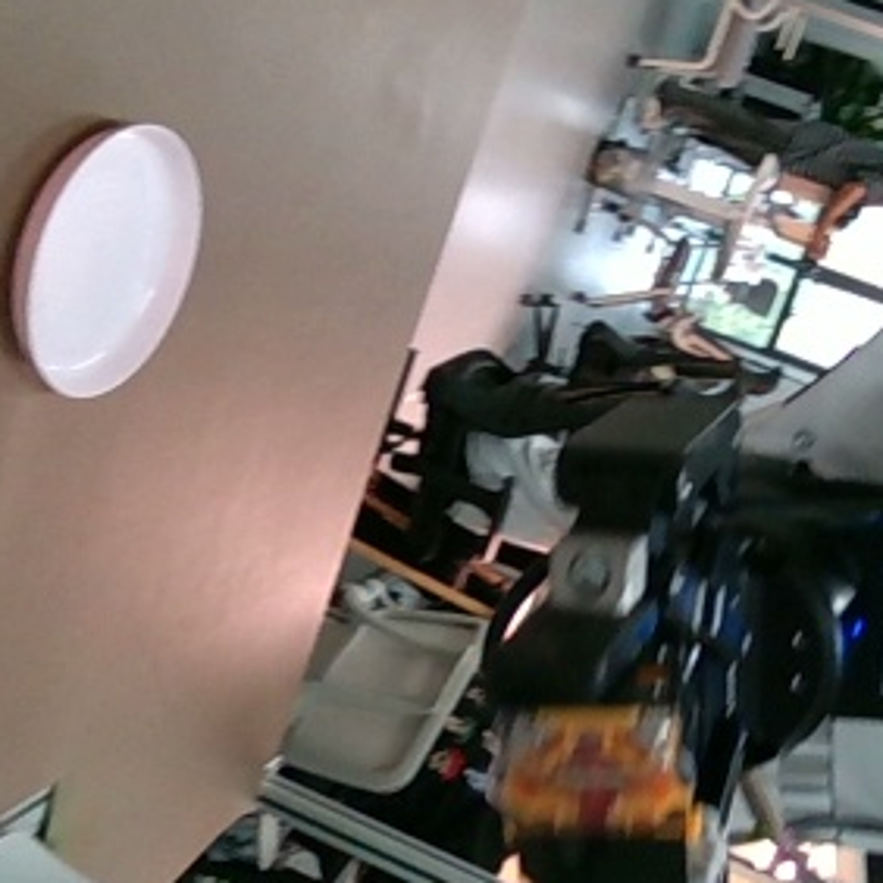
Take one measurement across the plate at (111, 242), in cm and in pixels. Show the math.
True span ≈ 18.5 cm
Edge pixels: (70, 396), (138, 126)
Span in the image = √((138 - 70)² + (396 - 126)²) = 278 px
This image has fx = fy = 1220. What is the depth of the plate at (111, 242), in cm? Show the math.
Distance = focal length · true span / span in the image = 1220 · 18.5 / 278 = 81.2 cm
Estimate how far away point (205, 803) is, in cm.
145.7
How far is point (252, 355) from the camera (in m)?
1.100
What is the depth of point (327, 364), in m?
1.291
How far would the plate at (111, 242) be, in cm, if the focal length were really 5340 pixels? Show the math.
Distance = focal length · true span / span in the image = 5340 · 18.5 / 278 = 355.4 cm
